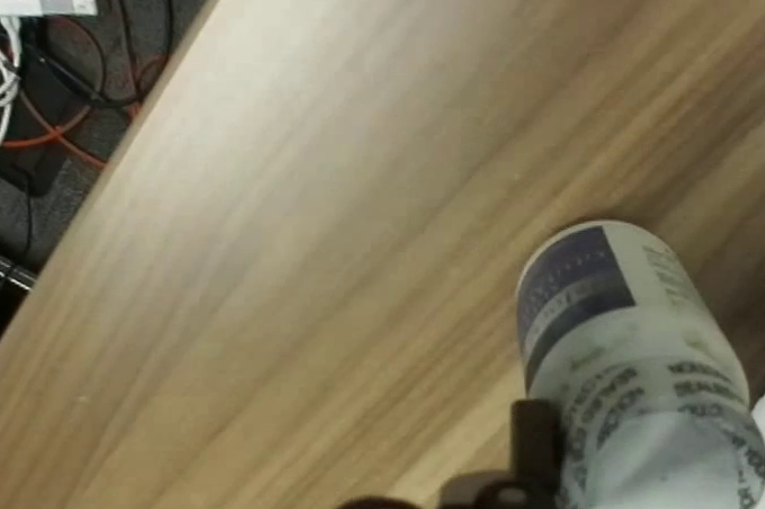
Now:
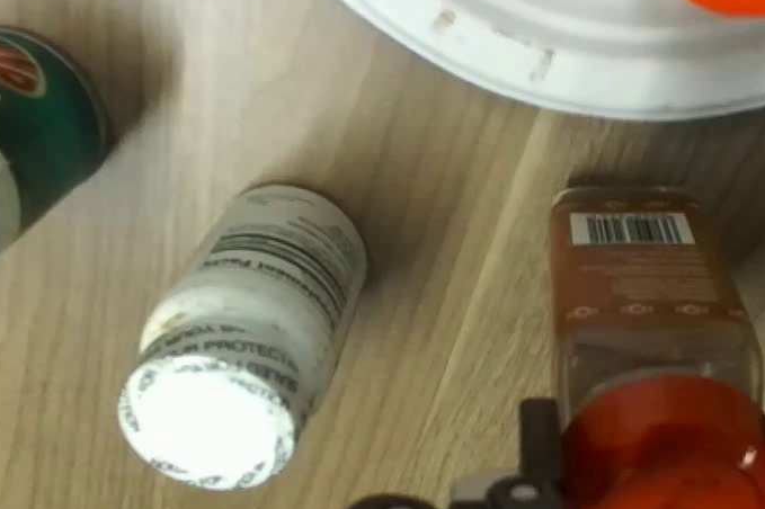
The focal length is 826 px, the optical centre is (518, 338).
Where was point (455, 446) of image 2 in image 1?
out of view
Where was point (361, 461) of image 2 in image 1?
out of view
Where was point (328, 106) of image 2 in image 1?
out of view
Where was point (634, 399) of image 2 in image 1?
out of view
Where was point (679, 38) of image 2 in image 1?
out of view
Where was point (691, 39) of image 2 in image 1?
out of view
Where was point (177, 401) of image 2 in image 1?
out of view
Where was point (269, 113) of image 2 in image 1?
out of view
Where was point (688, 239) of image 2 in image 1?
out of view
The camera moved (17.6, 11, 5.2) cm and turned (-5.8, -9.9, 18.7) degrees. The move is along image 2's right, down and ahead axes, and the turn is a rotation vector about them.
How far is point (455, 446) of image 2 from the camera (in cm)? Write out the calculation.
Same point in image 1: out of view, so can't triangulate
Depth ≈ 29.9 cm
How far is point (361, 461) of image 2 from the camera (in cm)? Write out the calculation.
Same point in image 1: out of view, so can't triangulate
Depth ≈ 30.4 cm
